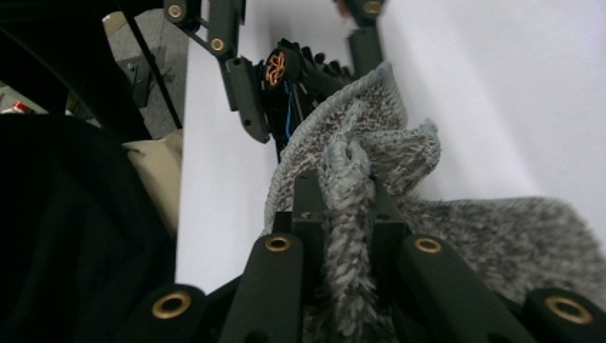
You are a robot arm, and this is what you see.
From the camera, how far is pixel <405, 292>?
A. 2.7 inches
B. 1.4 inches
A.
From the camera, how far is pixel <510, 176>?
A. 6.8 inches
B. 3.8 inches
A.
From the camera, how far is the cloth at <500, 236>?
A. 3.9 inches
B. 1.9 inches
A.
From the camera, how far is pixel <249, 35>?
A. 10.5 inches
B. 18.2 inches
A.
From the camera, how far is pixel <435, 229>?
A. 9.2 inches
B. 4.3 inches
B.
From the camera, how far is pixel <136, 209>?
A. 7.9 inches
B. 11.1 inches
B.
